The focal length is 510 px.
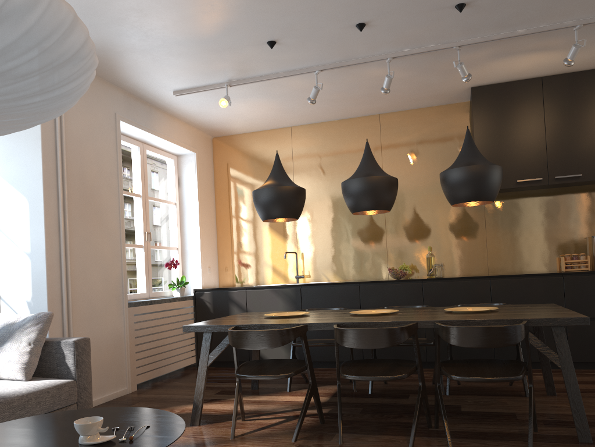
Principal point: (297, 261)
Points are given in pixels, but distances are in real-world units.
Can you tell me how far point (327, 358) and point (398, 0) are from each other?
3.37 m

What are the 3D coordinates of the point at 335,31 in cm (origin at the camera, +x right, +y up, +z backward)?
(29, 172, -385)

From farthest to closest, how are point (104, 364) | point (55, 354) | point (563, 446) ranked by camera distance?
1. point (104, 364)
2. point (55, 354)
3. point (563, 446)

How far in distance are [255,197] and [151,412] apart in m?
2.12

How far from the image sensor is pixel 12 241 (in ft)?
12.8

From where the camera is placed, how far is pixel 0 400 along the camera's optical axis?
2723 millimetres

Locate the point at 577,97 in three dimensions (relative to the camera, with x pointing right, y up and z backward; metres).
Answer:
(2.66, 1.56, -4.88)

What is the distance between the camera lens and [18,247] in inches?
153

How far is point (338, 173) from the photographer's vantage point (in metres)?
6.06

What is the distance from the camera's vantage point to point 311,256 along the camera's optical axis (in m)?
6.15

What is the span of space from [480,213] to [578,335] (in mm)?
1603

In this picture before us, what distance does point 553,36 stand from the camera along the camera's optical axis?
13.5 ft

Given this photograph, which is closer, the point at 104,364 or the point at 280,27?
the point at 280,27

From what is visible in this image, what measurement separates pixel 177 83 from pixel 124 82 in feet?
1.53

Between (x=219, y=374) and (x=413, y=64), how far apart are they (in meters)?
3.53

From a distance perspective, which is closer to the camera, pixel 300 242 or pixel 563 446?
pixel 563 446

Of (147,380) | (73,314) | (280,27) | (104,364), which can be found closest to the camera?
(280,27)

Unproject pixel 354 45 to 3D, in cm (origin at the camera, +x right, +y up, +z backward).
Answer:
(45, 173, -410)

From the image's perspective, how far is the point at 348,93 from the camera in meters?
5.18

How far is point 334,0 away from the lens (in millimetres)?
3412

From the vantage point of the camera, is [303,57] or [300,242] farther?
[300,242]

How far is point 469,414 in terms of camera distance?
344 cm

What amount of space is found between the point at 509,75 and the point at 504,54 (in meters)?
0.55
